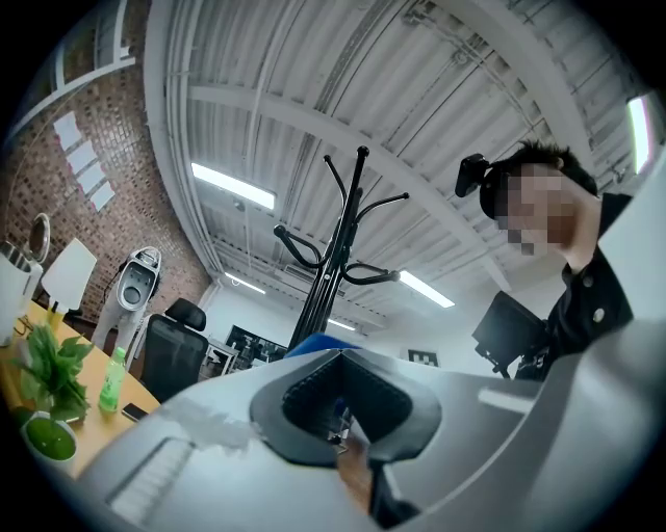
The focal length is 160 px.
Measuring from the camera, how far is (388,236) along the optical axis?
2.211 m

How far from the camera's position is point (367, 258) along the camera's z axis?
270.9 centimetres

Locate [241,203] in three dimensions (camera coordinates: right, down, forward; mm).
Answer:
(-1221, -857, 1666)

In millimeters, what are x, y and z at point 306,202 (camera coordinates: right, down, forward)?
(-481, -989, 2074)

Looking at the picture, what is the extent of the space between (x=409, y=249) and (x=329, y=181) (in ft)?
4.986

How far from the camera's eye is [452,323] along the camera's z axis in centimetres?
272.1

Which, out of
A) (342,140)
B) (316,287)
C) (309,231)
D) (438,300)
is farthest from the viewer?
(309,231)

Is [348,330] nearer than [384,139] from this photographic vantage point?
No

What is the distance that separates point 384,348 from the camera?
410.5cm

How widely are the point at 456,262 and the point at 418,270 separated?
64.5cm

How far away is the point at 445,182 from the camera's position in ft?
4.459

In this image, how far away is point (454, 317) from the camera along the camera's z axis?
2.740m

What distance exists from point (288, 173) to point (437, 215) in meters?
1.842

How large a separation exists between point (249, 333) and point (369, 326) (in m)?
3.766

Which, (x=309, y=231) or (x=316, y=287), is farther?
(x=309, y=231)

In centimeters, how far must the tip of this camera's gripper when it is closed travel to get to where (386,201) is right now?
46.8

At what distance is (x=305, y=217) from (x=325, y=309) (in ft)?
7.530

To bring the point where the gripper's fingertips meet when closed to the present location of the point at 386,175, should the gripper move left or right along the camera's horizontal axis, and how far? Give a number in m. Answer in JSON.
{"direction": "right", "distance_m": 0.422}

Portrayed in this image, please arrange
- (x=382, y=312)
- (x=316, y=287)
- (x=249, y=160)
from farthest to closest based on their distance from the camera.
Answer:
(x=382, y=312)
(x=249, y=160)
(x=316, y=287)

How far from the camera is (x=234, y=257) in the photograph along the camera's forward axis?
11.171ft

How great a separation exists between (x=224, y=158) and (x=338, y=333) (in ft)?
16.289

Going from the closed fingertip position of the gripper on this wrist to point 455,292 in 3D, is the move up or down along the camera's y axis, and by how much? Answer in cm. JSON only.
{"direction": "down", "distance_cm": 36.5}

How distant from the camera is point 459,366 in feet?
7.168

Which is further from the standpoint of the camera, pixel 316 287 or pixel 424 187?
pixel 424 187

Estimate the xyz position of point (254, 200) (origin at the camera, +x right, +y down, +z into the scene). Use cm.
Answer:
(-91.0, -76.4, 145.1)

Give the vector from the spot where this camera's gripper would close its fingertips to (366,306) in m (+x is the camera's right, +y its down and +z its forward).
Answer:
(0.722, 0.897, 4.194)

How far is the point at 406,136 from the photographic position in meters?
1.149
